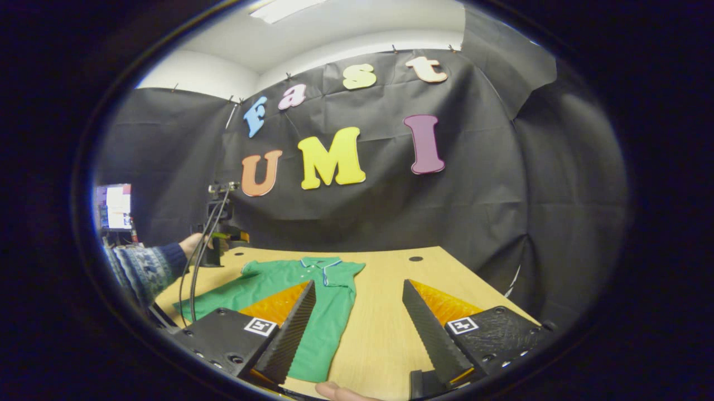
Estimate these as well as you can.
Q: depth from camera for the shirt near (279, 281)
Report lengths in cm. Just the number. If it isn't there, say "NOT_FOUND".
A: 48.0
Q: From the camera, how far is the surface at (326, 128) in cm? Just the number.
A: 86.3
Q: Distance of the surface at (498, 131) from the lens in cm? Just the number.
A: 56.6
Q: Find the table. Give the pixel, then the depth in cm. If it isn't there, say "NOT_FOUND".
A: (415, 258), 63.5cm
